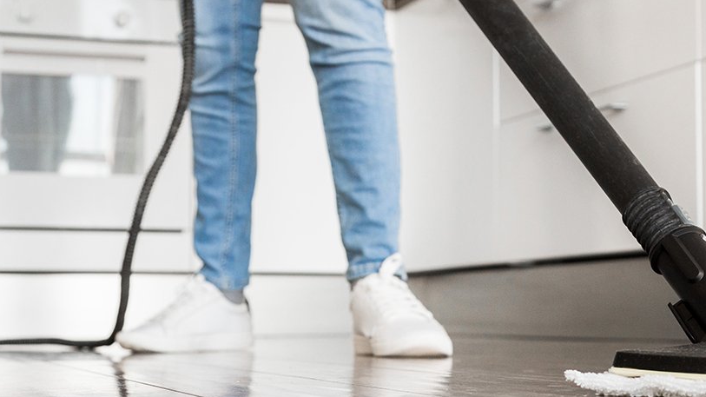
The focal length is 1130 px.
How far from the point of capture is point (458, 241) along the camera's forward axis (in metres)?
2.81

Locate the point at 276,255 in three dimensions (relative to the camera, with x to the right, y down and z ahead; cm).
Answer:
(-20, 15, 304)

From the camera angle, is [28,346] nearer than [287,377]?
No

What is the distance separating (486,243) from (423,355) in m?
1.35

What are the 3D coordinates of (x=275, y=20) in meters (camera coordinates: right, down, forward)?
(-0.21, -0.48, 3.11)

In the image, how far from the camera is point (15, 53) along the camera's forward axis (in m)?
2.90

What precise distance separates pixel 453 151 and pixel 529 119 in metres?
0.39

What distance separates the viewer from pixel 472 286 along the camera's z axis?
2.78 metres

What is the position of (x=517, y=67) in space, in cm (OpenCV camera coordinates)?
(14, -11, 95)

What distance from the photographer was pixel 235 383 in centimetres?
84

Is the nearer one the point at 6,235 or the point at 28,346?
the point at 28,346

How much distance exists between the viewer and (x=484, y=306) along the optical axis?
271 cm

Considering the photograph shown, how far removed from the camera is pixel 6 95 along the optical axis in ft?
9.50

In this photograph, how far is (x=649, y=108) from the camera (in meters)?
2.07

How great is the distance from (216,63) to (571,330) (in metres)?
1.00

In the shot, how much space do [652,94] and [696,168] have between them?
7.2 inches

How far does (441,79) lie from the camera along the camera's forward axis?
290 cm

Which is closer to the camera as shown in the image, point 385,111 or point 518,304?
point 385,111

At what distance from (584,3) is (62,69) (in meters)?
1.35

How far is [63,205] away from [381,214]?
5.28 feet

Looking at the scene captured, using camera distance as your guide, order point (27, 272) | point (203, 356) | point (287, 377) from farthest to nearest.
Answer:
point (27, 272) > point (203, 356) > point (287, 377)

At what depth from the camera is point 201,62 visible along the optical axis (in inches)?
67.2

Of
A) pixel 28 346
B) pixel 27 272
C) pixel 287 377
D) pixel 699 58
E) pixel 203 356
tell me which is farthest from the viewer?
pixel 27 272
